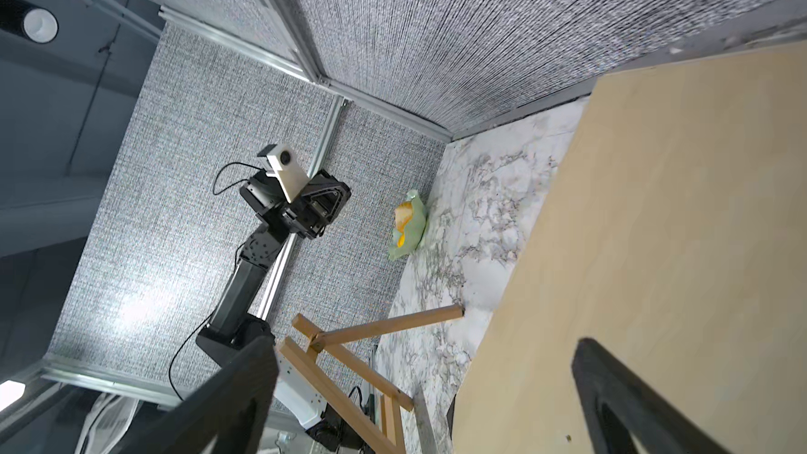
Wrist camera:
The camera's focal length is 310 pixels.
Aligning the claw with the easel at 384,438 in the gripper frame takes 6.2 cm to the left and 40.7 cm down.
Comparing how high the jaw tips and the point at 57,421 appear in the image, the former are higher.
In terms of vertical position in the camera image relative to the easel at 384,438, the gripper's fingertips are further up.
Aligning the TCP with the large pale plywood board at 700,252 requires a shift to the right.
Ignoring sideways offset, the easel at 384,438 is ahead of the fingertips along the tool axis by 17.5 cm.
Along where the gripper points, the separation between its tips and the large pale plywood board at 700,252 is 9.5 cm.
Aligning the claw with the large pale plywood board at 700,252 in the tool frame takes 17.3 cm to the right and 3.5 cm down.
